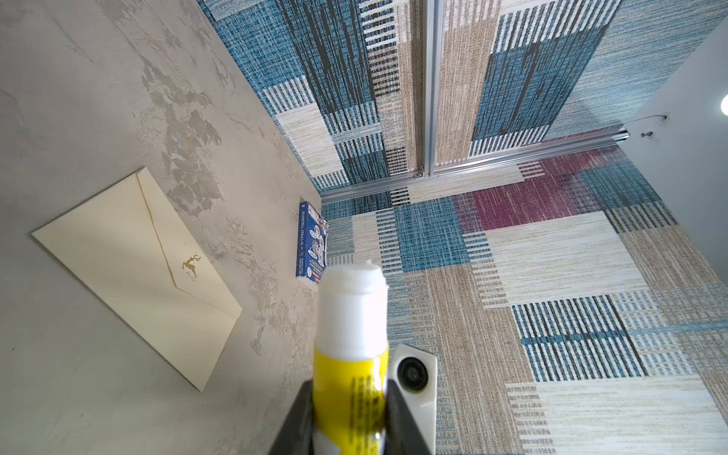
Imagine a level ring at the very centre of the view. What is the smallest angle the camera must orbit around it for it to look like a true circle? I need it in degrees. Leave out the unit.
82
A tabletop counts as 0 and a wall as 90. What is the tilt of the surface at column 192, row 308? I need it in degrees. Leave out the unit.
1
